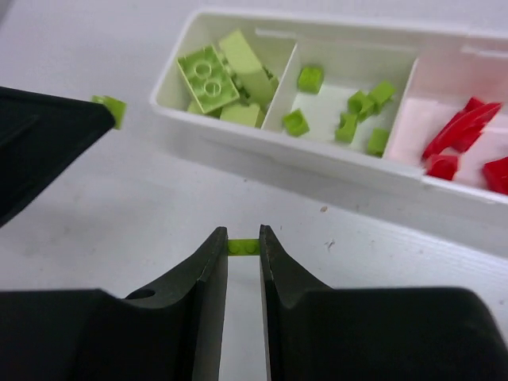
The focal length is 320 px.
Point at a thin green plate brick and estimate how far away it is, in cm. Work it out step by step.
Location: (209, 82)
Opposite edges: (194, 53), (221, 106)
Span in pixels = √((221 − 194)² + (106 − 53)²) = 59 px
Physical span ≈ 4.7 cm
Distance = focal length × physical span / span in pixels = 320 × 4.7 / 59 = 25.5 cm
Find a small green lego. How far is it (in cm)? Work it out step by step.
Location: (295, 123)
Opposite edges: (285, 128), (304, 119)
Span in pixels = √((304 − 285)² + (128 − 119)²) = 21 px
Physical span ≈ 1.7 cm
Distance = focal length × physical span / span in pixels = 320 × 1.7 / 21 = 25.9 cm
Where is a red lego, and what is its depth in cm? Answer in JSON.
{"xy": [441, 166], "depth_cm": 19.4}
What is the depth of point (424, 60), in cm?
20.8
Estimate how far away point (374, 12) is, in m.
0.27
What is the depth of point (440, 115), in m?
0.23
